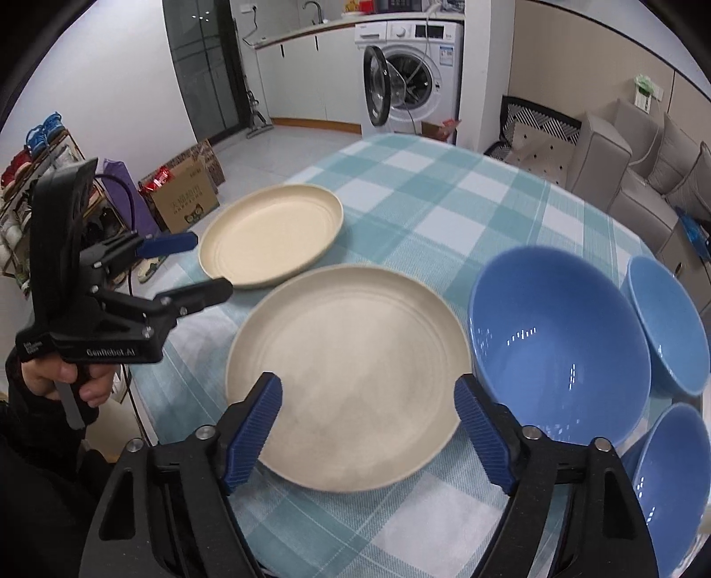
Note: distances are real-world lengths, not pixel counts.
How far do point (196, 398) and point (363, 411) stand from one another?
6.55 inches

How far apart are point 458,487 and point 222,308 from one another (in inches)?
11.60

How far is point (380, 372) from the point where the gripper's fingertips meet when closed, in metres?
0.10

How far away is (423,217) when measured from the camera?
1.152 ft

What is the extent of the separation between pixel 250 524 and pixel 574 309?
33.4cm

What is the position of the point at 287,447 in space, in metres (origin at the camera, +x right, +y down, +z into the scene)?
(-0.064, 0.110, 0.188)

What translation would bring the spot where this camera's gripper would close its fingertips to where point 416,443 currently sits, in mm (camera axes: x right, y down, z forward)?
(34, 62, 48)

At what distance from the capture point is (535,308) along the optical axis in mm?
210

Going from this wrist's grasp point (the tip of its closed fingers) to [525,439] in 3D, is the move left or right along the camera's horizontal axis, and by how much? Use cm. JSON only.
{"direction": "right", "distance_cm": 4.7}

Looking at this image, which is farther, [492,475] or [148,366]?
[148,366]

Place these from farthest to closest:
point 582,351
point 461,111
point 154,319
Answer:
1. point 461,111
2. point 582,351
3. point 154,319

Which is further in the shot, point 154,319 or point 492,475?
point 154,319

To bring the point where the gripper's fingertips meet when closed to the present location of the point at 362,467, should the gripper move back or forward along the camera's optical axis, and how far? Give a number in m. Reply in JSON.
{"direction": "forward", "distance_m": 0.043}

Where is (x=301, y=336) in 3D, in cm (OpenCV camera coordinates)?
(-6.3, 2.7, 24.8)

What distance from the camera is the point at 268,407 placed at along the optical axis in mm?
96

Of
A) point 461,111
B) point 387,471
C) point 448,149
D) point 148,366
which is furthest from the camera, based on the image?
point 461,111

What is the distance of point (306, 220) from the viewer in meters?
0.35

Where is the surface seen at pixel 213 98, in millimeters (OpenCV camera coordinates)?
(-1295, -1754, 1492)

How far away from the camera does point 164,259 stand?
102.7 cm

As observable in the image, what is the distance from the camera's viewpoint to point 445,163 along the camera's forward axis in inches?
17.59

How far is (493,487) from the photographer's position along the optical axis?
6.51 inches

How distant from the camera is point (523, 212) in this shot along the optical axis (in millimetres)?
357

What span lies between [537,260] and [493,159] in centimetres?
39.8

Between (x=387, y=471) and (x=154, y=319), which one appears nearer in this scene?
(x=154, y=319)

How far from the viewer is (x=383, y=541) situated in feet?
0.48

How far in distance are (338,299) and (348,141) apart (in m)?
1.75

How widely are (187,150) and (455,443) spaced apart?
70.28 inches
